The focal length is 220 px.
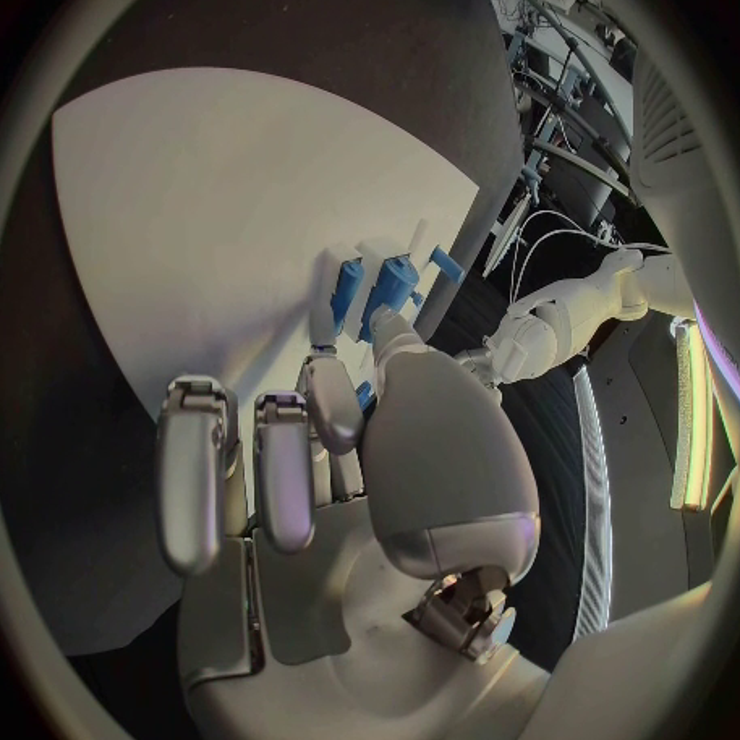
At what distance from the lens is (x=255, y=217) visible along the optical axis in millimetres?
74

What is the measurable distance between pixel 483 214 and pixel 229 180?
479 mm

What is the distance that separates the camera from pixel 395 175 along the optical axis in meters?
0.124

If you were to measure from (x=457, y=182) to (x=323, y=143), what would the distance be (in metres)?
0.189

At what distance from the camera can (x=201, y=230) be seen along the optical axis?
0.193 ft

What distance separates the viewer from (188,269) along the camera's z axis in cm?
6.2

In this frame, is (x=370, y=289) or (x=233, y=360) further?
(x=370, y=289)

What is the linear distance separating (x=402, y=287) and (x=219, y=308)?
0.113m

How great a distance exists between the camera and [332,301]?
0.134m

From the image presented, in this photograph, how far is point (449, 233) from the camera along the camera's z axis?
263 mm

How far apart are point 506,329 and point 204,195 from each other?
16.81 inches

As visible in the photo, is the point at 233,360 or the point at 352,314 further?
the point at 352,314

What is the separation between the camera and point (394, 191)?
0.133 metres

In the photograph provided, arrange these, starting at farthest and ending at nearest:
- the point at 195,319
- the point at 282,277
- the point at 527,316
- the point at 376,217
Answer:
the point at 527,316, the point at 376,217, the point at 282,277, the point at 195,319

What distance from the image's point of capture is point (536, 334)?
12.01 inches

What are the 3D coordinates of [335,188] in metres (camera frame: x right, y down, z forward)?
(-0.017, -0.075, 0.097)

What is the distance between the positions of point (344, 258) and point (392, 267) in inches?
1.54

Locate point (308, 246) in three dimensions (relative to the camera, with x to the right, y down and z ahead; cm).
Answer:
(-3.3, -5.3, 10.7)

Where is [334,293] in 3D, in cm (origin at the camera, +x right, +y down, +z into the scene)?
(-2.2, -3.8, 13.1)

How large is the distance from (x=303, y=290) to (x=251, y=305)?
0.035 metres

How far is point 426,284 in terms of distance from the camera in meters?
0.313

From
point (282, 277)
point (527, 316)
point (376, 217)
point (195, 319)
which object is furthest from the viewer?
point (527, 316)

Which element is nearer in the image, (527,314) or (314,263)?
(314,263)
